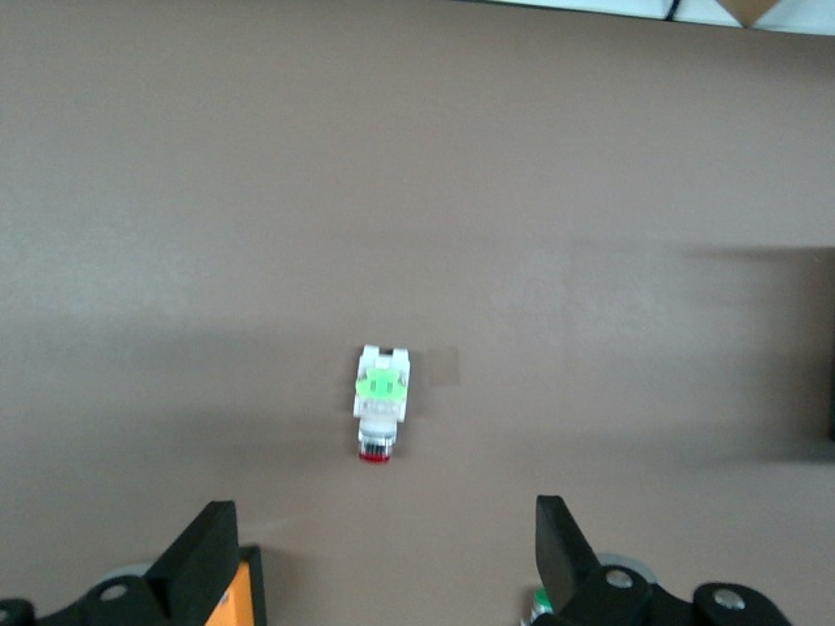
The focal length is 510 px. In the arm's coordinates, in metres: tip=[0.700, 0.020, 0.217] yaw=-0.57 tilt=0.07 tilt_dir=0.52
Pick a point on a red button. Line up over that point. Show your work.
Red button: pixel (380, 402)
Going straight down, the gripper lands at: (398, 399)
Gap right in the picture ≈ -0.013 m
Gap up in the picture ≈ -0.001 m
Picture right, in the arm's axes = (cos(yaw), sin(yaw)) = (cos(-0.57), sin(-0.57)) = (0.842, -0.540)
Picture up, in the arm's axes = (-sin(yaw), cos(yaw)) = (0.540, 0.842)
Move = gap right · picture right + gap up · picture up = -0.013 · (0.842, -0.540) + (-0.001) · (0.540, 0.842) = (-0.011, 0.006) m
Goal = tip + move = (0.700, 0.020) + (-0.011, 0.006) = (0.689, 0.026) m
Length of the move = √((-0.011)² + 0.006²) = 0.013 m
Lined up already (within 0.02 m)? 0.013 < 0.02, so yes
